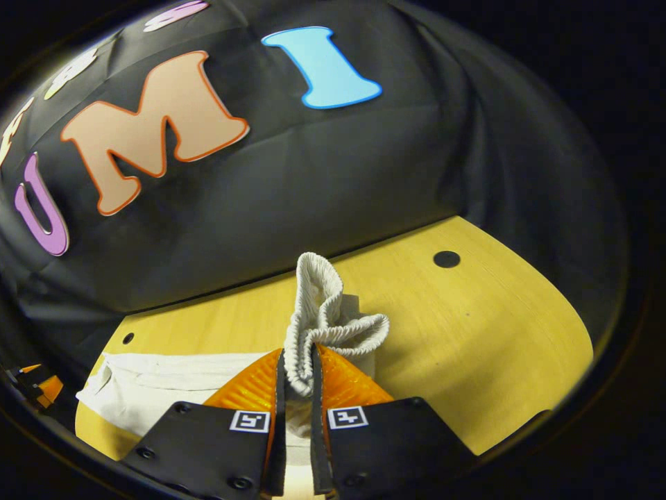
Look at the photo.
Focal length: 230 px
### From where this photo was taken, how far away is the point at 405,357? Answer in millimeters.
239 millimeters

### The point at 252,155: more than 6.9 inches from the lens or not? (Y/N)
Y

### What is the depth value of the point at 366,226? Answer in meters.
0.481 meters

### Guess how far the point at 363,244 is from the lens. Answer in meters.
0.503 meters

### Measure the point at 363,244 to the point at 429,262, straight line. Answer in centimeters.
15.8 centimeters

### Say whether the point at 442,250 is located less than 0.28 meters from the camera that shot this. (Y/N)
N

